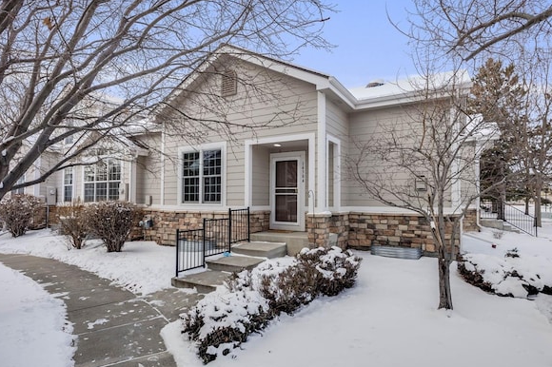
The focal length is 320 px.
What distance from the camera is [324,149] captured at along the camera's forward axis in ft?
24.2

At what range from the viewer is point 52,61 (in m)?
3.91

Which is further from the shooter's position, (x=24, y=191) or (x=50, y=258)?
(x=24, y=191)

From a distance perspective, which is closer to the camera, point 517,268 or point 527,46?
point 527,46

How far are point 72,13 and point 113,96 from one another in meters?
1.56

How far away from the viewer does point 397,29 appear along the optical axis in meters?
4.26

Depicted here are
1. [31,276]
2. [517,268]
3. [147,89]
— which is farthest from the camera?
[31,276]

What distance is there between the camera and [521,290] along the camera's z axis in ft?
16.4

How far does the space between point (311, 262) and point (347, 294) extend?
0.76m

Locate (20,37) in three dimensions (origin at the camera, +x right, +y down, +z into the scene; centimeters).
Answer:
(-310, -177, 390)

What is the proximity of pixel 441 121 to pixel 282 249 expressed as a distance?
435 cm

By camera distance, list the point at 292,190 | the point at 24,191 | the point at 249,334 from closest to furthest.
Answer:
the point at 249,334 → the point at 292,190 → the point at 24,191

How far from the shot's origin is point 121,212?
29.1 ft

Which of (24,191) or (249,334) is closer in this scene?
(249,334)

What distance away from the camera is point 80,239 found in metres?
9.41

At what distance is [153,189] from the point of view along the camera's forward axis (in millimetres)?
10907

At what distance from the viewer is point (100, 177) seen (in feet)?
40.4

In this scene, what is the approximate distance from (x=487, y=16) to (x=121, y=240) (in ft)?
29.9

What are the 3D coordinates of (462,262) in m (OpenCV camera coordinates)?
(3.57, 1.52, 6.08)

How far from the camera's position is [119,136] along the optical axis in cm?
510

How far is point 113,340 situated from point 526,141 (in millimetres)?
6692

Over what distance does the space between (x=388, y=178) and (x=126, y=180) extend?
29.0 ft

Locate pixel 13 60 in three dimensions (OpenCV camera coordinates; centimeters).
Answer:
(-281, -132, 344)
